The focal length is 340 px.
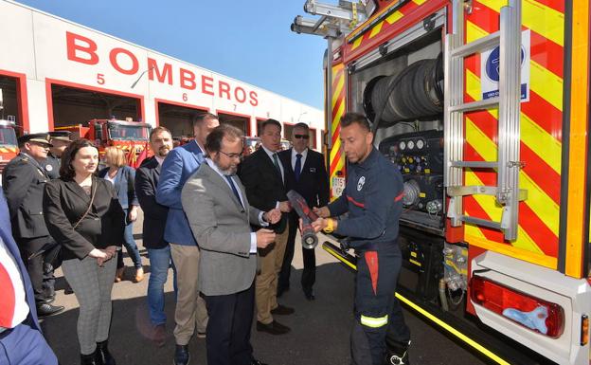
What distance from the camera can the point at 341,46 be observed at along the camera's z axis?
133 inches

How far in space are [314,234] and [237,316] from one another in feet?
2.59

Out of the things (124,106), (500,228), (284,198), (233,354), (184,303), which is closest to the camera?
(500,228)

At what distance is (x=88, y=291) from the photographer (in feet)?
7.89

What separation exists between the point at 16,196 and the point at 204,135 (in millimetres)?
2172

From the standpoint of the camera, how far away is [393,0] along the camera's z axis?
260 cm

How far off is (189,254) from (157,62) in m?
20.4

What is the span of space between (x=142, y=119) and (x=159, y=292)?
18.3 metres

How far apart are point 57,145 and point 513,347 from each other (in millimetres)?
5649

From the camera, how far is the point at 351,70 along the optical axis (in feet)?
10.6

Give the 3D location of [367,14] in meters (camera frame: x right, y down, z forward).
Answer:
(0.69, -1.60, 3.22)

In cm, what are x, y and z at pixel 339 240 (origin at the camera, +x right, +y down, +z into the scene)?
(42, 55, 322)

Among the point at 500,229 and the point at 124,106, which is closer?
the point at 500,229

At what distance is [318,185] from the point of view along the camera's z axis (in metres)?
3.92

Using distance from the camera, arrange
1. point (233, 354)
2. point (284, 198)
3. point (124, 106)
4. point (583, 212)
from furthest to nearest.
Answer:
point (124, 106), point (284, 198), point (233, 354), point (583, 212)

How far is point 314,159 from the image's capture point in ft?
12.9

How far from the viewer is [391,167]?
214 centimetres

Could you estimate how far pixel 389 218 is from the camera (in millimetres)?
2113

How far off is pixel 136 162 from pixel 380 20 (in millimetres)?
13644

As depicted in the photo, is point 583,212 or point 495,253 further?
point 495,253

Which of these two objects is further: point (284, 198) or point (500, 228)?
point (284, 198)

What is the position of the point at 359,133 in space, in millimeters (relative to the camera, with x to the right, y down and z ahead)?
(407, -313, 2152)

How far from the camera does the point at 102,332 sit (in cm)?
257
